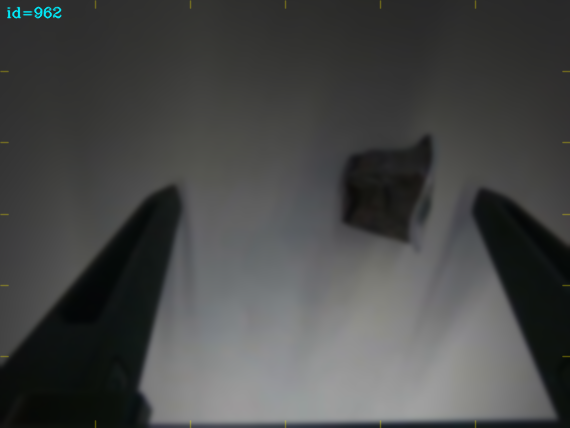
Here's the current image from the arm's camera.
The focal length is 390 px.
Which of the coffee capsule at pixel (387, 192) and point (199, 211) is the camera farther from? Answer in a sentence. Looking at the coffee capsule at pixel (387, 192) and point (199, 211), the one further back is point (199, 211).
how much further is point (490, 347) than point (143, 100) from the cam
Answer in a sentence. Relative to the camera, point (490, 347) is deeper than point (143, 100) by 56 millimeters.
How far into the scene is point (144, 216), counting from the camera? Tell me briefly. The camera sees point (144, 216) at a depth of 106 millimeters.
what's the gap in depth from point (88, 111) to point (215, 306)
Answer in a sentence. The depth of point (215, 306) exceeds that of point (88, 111) by 41 millimeters.
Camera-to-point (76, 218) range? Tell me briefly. Looking through the camera, point (76, 218) is about 139 millimeters away.
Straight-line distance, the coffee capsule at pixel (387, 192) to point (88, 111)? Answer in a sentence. The real-world distance between the coffee capsule at pixel (387, 192) and point (88, 111) is approximately 93 millimeters.
